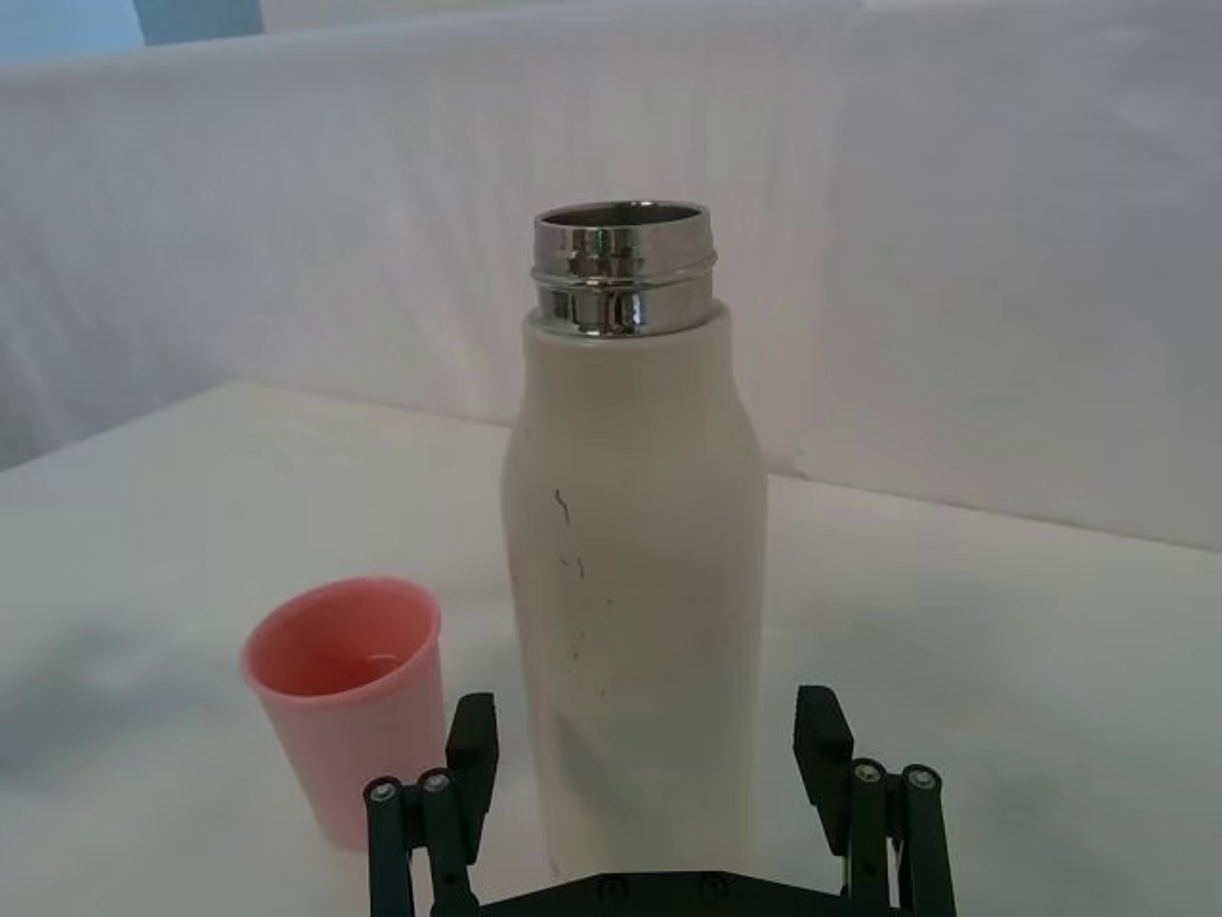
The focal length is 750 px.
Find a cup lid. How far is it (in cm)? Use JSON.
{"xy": [354, 698], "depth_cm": 23.8}
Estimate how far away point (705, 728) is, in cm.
19.9
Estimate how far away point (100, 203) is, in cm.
74.4
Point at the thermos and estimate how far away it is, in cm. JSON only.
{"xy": [631, 554], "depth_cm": 17.0}
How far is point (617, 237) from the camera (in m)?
0.154
